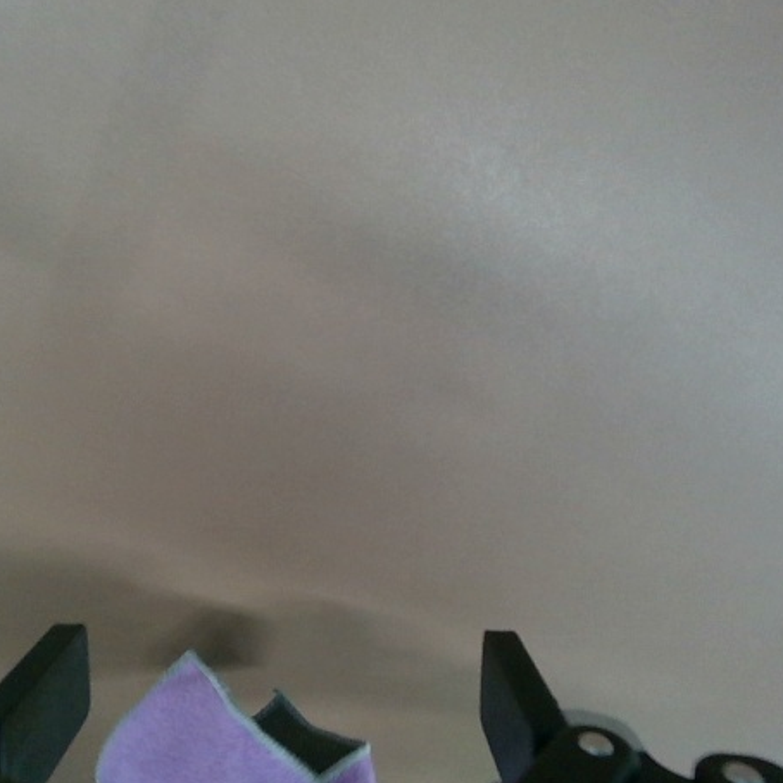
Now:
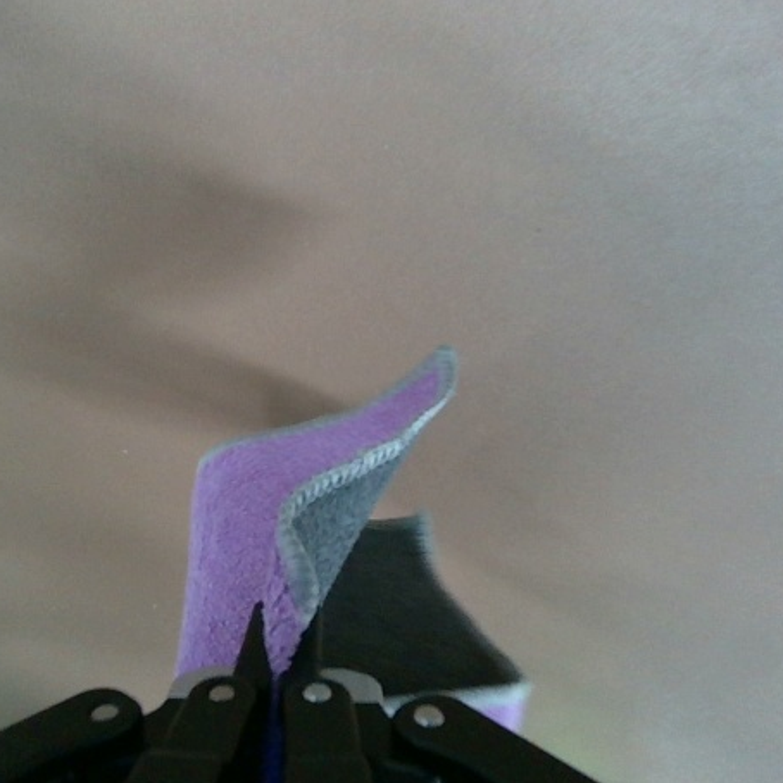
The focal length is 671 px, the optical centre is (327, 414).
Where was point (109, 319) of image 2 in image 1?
[157, 537]
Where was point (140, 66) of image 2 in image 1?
[185, 387]
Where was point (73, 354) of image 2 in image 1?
[128, 565]
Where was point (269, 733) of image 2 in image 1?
on the gripper
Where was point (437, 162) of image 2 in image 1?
[365, 414]
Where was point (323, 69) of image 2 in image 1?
[295, 376]
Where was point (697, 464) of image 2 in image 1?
[549, 560]
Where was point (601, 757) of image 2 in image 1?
out of view
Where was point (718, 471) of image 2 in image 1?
[562, 561]
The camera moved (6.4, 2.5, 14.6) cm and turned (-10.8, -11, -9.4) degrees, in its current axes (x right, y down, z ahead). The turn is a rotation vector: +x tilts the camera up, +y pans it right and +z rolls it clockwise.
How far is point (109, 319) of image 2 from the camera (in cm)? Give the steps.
Match in image 1: (157, 537)
Lens distortion: small
Without the rotation = (157, 537) rotated by (10.8, 11, 9.4) degrees = (284, 390)
Parallax in x = 284 - 109 = 175 px
Pixels from centre = 284 - 327 = -43 px
Depth = (focal length × move right - pixels from centre × move ahead) / parallax = (671 × 6.4 - (-43) × 14.6) / 175 = (4294.4 - (-627.8)) / 175 = 4922.2 / 175 = 28.1 cm
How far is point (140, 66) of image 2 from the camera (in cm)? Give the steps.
Match in image 1: (185, 387)
Lens distortion: small
Without the rotation = (185, 387) rotated by (10.8, 11, 9.4) degrees = (330, 247)
Parallax in x = 330 - 140 = 190 px
Pixels from centre = 330 - 327 = 3 px
Depth = (focal length × move right - pixels from centre × move ahead) / parallax = (671 × 6.4 - 3 × 14.6) / 190 = (4294.4 - 43.8) / 190 = 4250.6 / 190 = 22.4 cm
